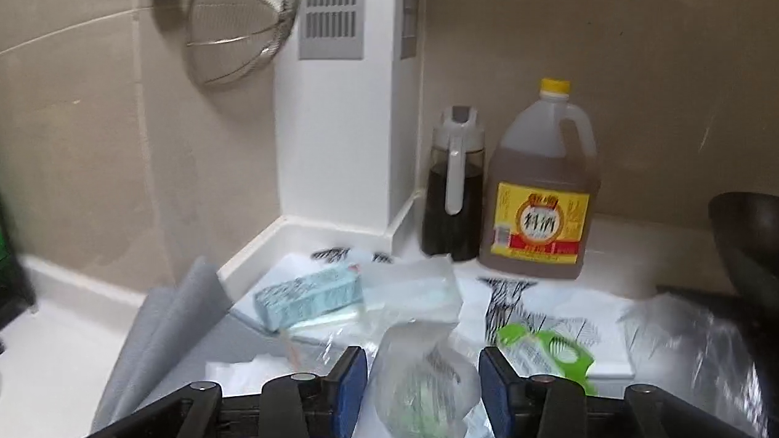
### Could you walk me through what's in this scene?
It's a cluttered kitchen counter against beige tiled walls, with a large plastic jug and a dark-filled dispenser standing in the corner. In front of them are a light blue box, a bright green item, clear plastic wrapping and grey and patterned cloth-like sheets. A mesh strainer hangs on the wall, and two dark gripper fingers with blue parts reach in from the bottom.

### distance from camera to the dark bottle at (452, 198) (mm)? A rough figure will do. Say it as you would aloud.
five hundred ninety-eight millimetres

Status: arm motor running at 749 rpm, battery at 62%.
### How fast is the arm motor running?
The arm motor is running at 749 rpm.

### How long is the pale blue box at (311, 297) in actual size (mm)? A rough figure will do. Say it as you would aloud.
one hundred twenty-four millimetres

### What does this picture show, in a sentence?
It shows a robot gripper in front of a messy kitchen counter with bottles, packaging and plastic bags.

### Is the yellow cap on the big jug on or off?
It's on.

